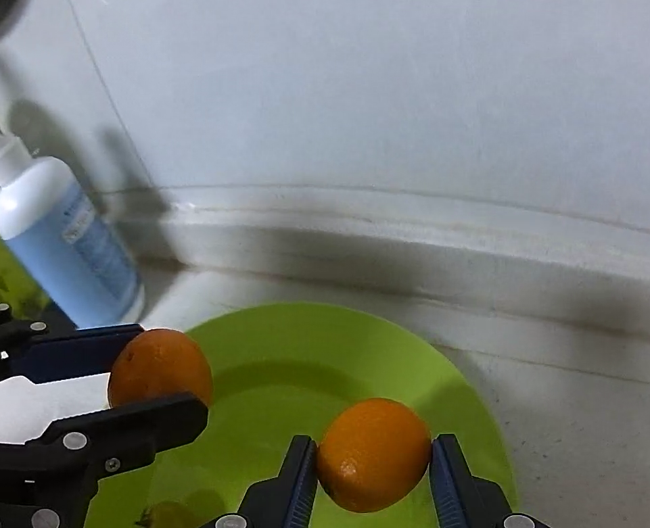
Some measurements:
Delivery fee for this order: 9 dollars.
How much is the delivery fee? The delivery fee is 9 dollars.
Measure the straight-line distance from the point at (x=155, y=282) to the orange-brown fruit near (x=373, y=456). Give it in centimeters. 25.3
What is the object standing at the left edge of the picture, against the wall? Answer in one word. Bottle
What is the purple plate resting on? The plate is green, not purple, and it rests on a pale counter.
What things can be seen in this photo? Two orange fruits held in black grippers, a green plate, a blue and white bottle, and a pale wall and counter are in view.
Which sits closer to the camera, the point at (x=155, y=282) or the orange-brown fruit near (x=373, y=456), in this frame? orange-brown fruit near (x=373, y=456)
